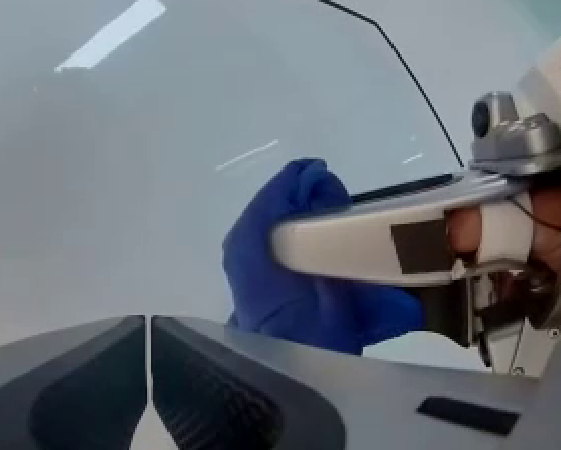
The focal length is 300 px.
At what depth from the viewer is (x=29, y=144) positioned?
0.517ft

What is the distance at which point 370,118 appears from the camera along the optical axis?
0.487 metres

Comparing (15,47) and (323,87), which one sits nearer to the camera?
(15,47)

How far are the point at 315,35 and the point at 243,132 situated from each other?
32.7 cm

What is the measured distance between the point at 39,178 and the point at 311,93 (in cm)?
35.4

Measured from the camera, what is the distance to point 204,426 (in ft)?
0.283

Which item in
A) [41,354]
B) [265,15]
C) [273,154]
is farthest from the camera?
[265,15]

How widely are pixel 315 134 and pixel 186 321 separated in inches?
12.48

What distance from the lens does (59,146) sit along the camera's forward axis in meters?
0.173

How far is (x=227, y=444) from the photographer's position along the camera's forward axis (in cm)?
7.9

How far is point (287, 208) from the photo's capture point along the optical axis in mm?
154

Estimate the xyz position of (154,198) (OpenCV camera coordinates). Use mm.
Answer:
(-93, -18, 215)

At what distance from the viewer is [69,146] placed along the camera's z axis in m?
0.178

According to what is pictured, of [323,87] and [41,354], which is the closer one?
[41,354]

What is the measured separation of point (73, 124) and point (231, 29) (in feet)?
0.869

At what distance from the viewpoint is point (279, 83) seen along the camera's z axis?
366mm

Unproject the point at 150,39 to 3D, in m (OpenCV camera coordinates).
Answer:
(-0.124, -0.194, 0.257)

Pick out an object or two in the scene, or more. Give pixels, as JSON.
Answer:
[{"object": "cloth", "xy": [261, 267]}]
